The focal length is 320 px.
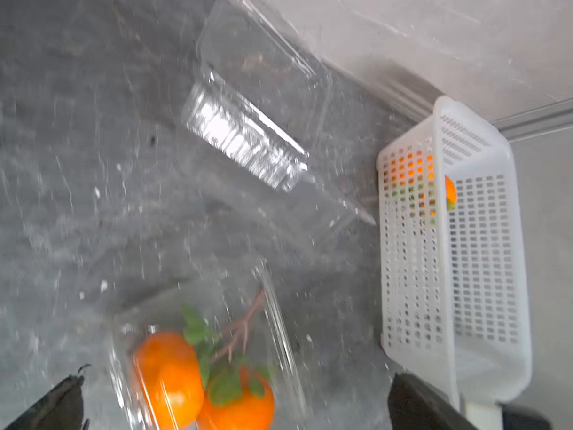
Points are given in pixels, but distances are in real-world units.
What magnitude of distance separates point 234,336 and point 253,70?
267mm

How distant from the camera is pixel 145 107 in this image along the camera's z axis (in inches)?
10.41

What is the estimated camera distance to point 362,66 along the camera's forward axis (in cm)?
48.5

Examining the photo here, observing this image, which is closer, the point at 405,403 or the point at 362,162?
the point at 405,403

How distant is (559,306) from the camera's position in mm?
594

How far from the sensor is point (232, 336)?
0.302 m

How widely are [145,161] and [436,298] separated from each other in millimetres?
345

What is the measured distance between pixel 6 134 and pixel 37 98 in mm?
33

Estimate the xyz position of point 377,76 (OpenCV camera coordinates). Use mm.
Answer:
(132, -196, 509)

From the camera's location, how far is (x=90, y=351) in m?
0.216

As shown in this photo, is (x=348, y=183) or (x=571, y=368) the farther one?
(x=571, y=368)

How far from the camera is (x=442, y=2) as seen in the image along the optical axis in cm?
39.2

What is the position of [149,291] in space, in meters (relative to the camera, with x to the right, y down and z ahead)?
(-0.116, 0.060, 0.251)

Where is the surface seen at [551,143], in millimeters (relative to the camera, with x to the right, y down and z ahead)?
(453, -116, 631)

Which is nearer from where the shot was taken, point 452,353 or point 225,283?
point 225,283

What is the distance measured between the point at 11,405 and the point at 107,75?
0.237 metres

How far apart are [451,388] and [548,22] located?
1.349 ft

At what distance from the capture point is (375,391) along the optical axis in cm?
44.4

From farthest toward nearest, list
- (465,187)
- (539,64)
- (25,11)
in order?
(465,187)
(539,64)
(25,11)

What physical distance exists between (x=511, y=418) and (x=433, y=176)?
256 millimetres

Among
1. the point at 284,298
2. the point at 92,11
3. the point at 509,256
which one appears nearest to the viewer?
the point at 92,11

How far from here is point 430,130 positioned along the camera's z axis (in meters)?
0.423

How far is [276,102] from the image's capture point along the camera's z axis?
1.226 feet
